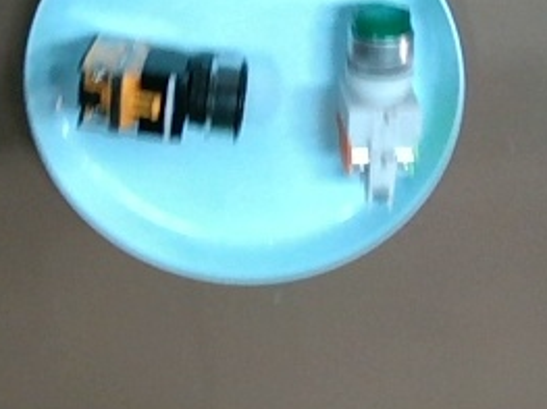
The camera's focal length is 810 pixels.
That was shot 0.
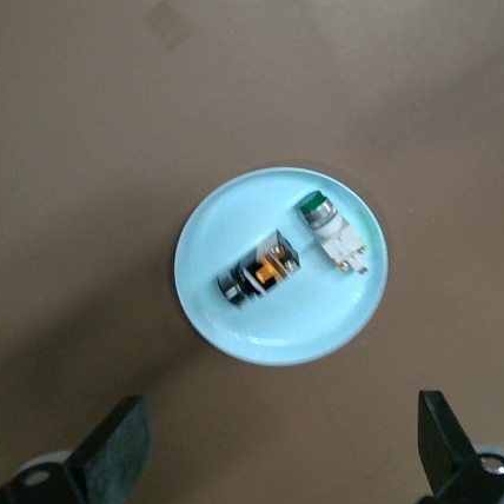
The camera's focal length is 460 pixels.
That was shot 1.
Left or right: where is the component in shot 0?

left

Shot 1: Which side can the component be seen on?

right

